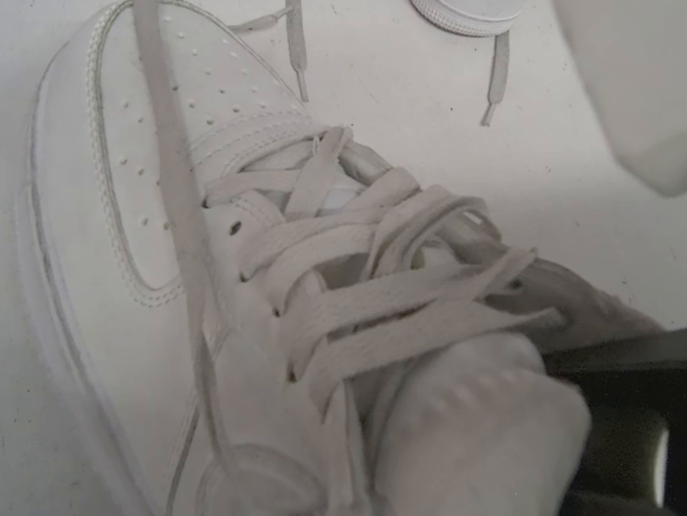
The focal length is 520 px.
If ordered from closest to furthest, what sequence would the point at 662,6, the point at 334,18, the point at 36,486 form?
the point at 662,6, the point at 36,486, the point at 334,18

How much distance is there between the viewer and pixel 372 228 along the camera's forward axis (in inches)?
4.66

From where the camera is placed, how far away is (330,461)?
0.086 meters

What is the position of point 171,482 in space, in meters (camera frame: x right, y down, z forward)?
(-0.044, 0.052, 0.136)

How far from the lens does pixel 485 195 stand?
0.906 ft

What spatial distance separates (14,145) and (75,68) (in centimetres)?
6.6

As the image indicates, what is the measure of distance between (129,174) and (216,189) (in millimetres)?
31

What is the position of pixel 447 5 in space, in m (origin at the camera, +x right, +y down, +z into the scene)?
(0.062, -0.141, 0.298)

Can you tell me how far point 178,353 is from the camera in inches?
5.50

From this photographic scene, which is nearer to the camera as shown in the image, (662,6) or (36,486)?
(662,6)

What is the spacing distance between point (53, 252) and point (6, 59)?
4.58 inches

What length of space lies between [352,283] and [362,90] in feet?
0.604

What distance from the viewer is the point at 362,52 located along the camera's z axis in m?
0.286

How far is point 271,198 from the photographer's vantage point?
139 millimetres

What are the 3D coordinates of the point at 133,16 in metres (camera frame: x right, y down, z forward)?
(-0.071, -0.076, 0.166)

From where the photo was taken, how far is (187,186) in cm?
14.1

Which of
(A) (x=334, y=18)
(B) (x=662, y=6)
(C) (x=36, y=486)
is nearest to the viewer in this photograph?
(B) (x=662, y=6)

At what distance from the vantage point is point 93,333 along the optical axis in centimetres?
15.1

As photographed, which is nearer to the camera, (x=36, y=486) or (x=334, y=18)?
(x=36, y=486)

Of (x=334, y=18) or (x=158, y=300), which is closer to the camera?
(x=158, y=300)

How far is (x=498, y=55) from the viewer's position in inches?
12.54

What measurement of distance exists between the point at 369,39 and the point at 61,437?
0.774 feet

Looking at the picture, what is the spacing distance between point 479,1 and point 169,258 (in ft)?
0.786
